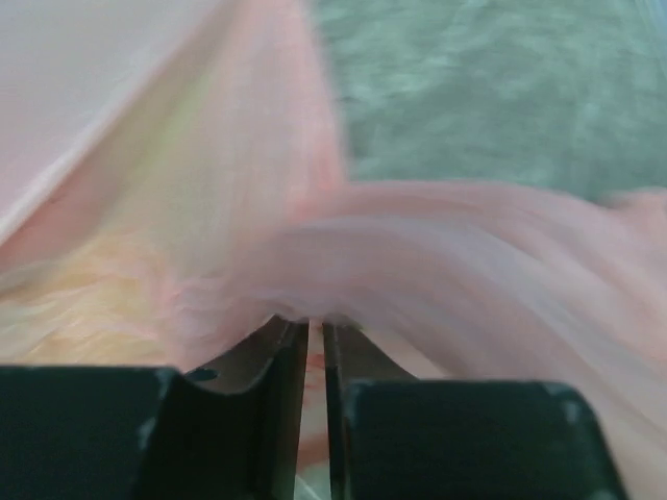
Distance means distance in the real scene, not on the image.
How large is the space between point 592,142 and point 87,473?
43.9 cm

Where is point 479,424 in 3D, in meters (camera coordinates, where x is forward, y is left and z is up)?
(0.031, -0.011, -0.013)

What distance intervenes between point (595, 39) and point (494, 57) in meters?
0.128

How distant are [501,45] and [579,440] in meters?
0.375

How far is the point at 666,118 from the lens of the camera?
1.335ft

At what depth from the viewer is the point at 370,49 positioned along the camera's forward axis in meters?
0.289

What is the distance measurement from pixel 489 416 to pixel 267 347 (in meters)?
0.068

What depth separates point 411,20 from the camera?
0.302m

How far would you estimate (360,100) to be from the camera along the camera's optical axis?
0.932 feet

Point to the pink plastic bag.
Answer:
(438, 271)

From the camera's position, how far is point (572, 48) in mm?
364

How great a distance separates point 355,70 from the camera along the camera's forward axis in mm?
284

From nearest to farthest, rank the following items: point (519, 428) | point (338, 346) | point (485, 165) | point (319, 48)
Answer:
point (519, 428) < point (338, 346) < point (319, 48) < point (485, 165)

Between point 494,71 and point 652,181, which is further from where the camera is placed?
point 652,181

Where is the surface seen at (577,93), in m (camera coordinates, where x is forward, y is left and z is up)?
(0.363, -0.222, 0.144)

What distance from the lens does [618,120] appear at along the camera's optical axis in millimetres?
381

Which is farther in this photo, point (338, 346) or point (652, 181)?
point (652, 181)

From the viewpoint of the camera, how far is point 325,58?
27.6 cm
